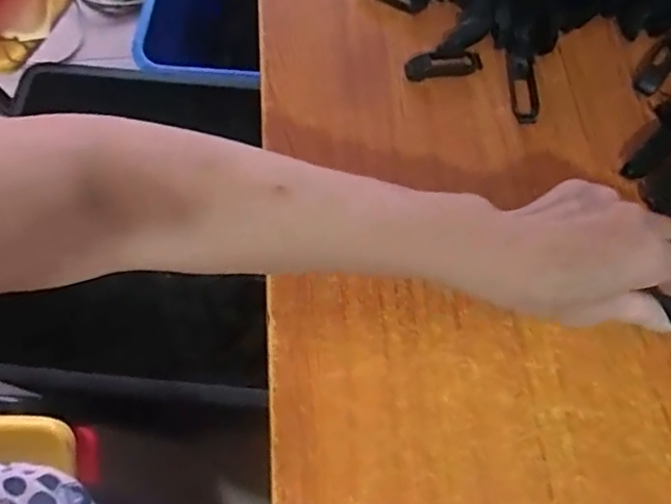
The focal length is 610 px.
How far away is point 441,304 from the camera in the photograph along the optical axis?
1.281ft

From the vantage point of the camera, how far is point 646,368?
373 mm

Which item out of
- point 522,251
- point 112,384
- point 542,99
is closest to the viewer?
point 522,251

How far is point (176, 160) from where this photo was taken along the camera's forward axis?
295 millimetres

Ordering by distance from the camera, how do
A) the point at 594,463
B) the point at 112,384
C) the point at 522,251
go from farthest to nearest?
1. the point at 112,384
2. the point at 594,463
3. the point at 522,251

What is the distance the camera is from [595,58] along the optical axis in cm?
46.2

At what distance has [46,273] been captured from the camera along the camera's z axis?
291 millimetres

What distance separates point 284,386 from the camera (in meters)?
0.373

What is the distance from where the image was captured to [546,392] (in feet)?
1.212

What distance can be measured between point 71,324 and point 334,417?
66.9 cm

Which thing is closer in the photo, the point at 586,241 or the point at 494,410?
the point at 586,241

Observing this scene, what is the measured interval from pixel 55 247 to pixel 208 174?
7.7cm

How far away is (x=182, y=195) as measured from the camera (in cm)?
29.1

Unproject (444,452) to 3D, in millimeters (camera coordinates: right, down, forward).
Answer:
(63, 117, 356)

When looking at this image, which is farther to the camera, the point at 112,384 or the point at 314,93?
the point at 112,384

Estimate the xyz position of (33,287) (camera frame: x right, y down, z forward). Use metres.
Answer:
(-0.146, 0.017, 0.297)

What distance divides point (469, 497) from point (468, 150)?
22.7 centimetres

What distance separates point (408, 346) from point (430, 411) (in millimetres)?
41

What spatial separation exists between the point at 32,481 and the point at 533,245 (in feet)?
1.221

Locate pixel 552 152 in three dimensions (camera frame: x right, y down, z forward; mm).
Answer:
(152, -69, 428)

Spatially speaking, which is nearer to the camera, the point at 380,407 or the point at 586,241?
the point at 586,241

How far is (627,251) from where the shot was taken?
1.027 ft

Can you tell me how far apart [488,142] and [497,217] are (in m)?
0.122
